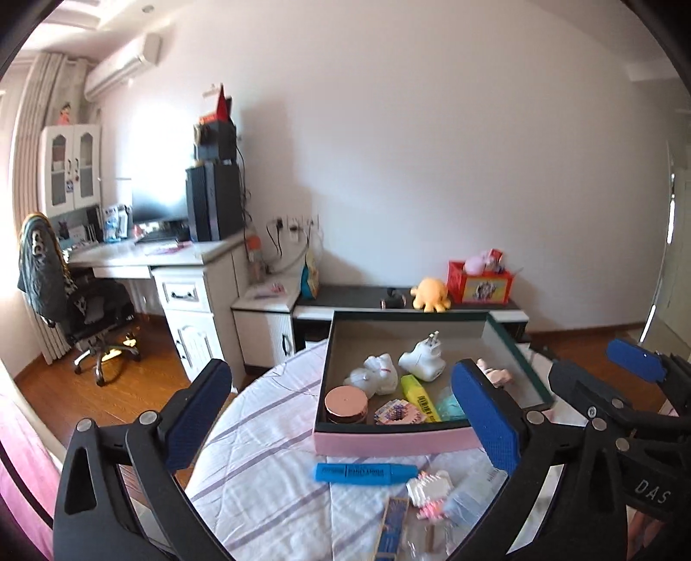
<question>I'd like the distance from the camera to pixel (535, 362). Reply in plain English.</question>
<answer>The camera is separated from pixel (535, 362) by 351 mm.</answer>
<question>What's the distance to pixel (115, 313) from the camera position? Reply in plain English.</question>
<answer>Pixel (115, 313) appears at a camera distance of 1175 mm.</answer>
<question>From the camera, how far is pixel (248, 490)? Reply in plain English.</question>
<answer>In camera coordinates, pixel (248, 490) has a depth of 191 mm.</answer>
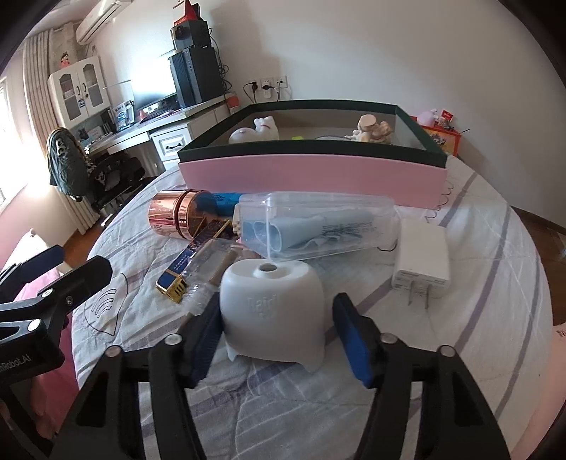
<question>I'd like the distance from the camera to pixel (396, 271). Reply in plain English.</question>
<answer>The camera is separated from pixel (396, 271) by 121 mm.</answer>
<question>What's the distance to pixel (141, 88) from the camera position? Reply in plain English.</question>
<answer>Pixel (141, 88) appears at a camera distance of 1102 mm.</answer>
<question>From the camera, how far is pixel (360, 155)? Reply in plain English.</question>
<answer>In camera coordinates, pixel (360, 155) has a depth of 166 mm.</answer>
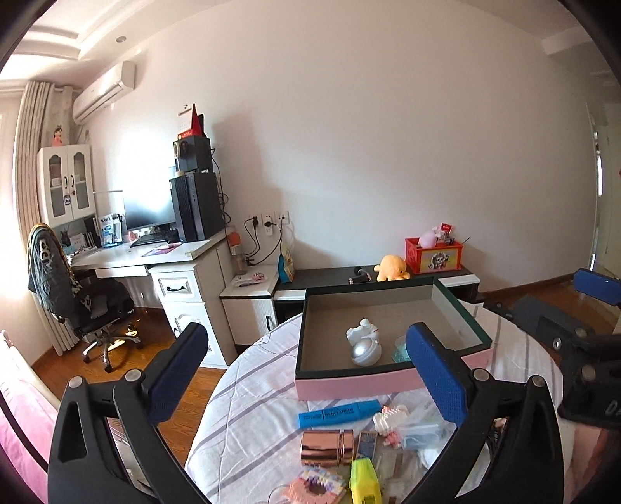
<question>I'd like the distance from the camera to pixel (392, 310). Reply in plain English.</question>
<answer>The camera is separated from pixel (392, 310) by 455 mm.</answer>
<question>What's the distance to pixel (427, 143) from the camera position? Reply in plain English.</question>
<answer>Pixel (427, 143) appears at a camera distance of 1234 mm.</answer>
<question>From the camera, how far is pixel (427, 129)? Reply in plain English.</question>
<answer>In camera coordinates, pixel (427, 129) has a depth of 1208 mm.</answer>
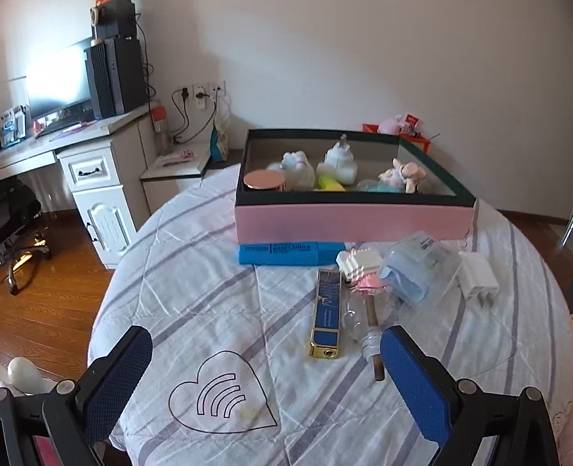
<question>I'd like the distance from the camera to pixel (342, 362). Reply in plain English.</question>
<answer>The camera is separated from pixel (342, 362) by 174 mm.</answer>
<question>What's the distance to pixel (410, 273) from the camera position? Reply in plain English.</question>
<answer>Pixel (410, 273) appears at a camera distance of 190 mm.</answer>
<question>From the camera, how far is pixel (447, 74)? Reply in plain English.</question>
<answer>In camera coordinates, pixel (447, 74) has a depth of 1206 mm.</answer>
